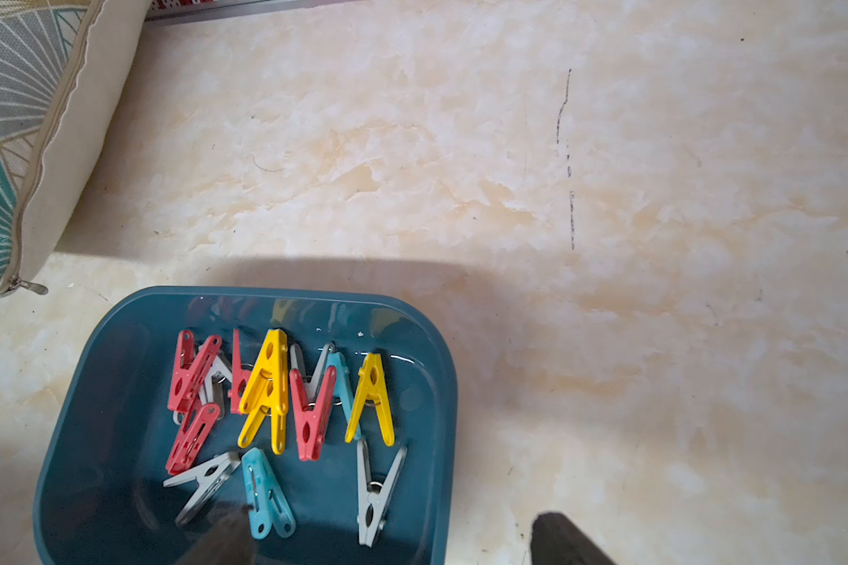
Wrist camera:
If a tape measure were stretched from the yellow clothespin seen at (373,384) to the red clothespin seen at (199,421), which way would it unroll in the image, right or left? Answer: Left.
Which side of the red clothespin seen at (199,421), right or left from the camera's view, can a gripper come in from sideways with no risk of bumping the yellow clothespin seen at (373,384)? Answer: Left.
